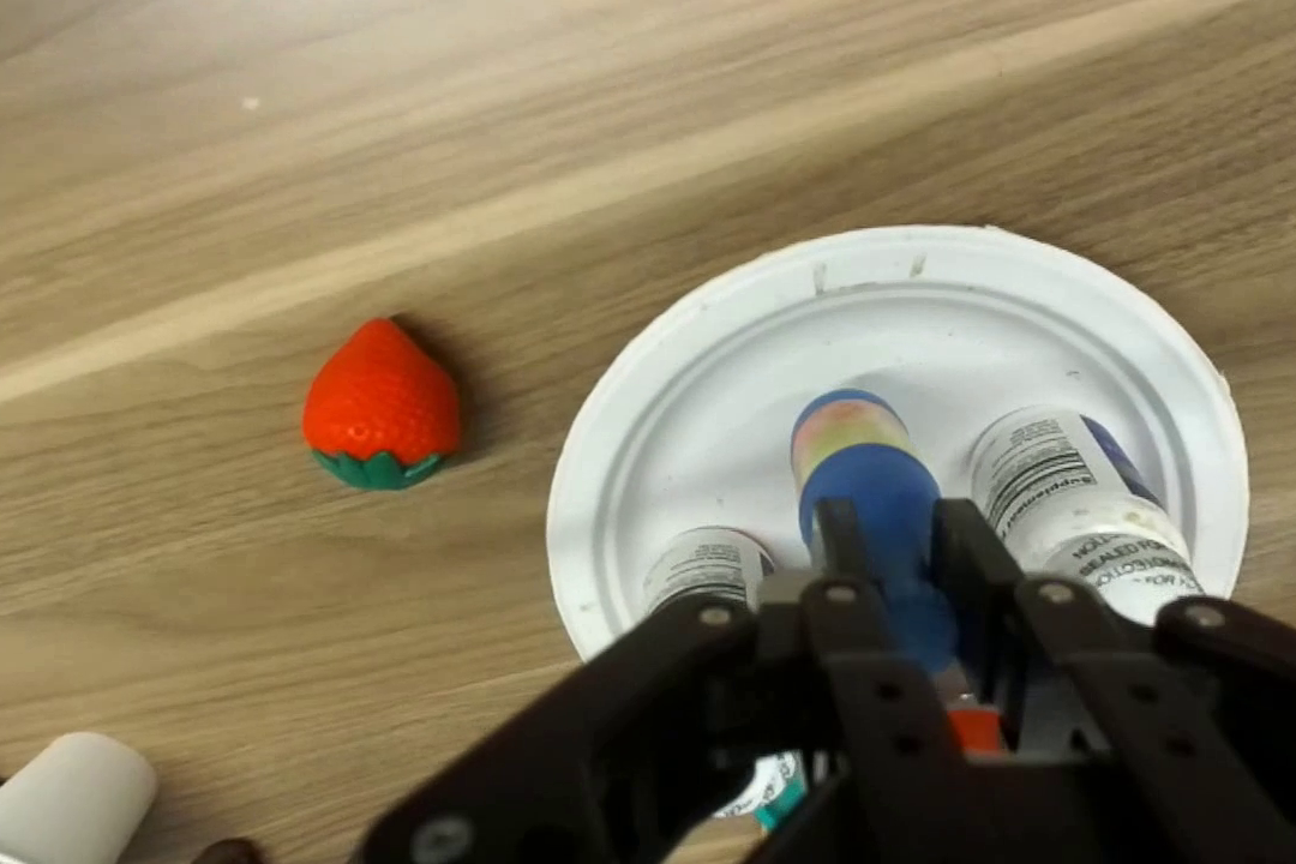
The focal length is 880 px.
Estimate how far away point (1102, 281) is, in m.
0.24
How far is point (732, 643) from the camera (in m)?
0.12
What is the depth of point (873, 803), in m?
0.08
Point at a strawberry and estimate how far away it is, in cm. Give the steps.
Location: (381, 406)
Edges: (327, 361), (434, 469)
Size in pixels = sqrt((434 - 327)^2 + (469 - 361)^2) = 152 px
Physical size: about 4.3 cm
Distance from the camera = focal length * physical size / size in pixels = 880 * 4.3 / 152 = 24.9 cm
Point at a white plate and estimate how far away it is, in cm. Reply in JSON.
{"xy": [961, 319], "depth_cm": 25.6}
